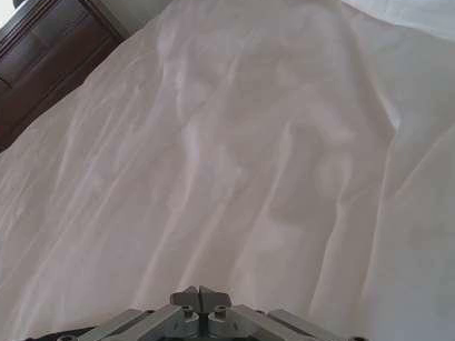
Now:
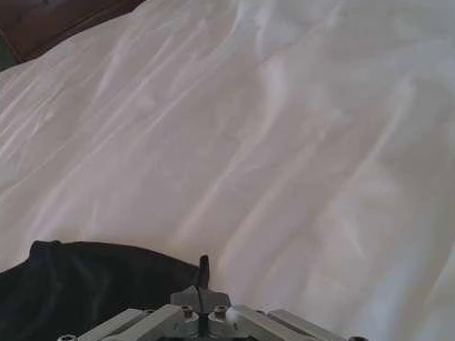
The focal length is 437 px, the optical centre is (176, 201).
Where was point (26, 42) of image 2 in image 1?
[1, 127]
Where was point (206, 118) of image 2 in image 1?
[142, 191]
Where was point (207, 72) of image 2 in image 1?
[141, 144]
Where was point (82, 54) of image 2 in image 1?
[43, 140]
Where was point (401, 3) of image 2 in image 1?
[283, 48]
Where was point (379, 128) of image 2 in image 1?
[270, 179]
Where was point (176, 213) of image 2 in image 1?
[125, 292]
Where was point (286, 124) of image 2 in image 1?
[202, 188]
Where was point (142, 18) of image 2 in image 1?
[90, 92]
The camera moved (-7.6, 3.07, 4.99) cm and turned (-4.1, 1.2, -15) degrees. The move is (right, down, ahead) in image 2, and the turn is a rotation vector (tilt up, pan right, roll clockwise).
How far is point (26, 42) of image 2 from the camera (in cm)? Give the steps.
Match in image 1: (1, 127)
Lens distortion: small
Corrected for the turn = (1, 127) rotated by (4.1, -1.2, 15) degrees = (17, 49)
Disparity in x = 17 - 26 = -9 px, too small to triangulate
Depth ≈ 280.6 cm
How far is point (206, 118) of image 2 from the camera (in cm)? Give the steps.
Match in image 1: (142, 191)
Lens distortion: small
Corrected for the turn = (142, 191) rotated by (4.1, -1.2, 15) degrees = (141, 150)
Disparity in x = 141 - 206 = -65 px
Pixels from centre = 141 - 176 = -35 px
Depth = (focal length · move right - pixels from centre · move ahead) / disparity = (437 · (-7.6) - (-35) · 4.99) / (-65) = (-3321.2 - (-174.65)) / (-65) = -3146.55 / (-65) = 48.4 cm
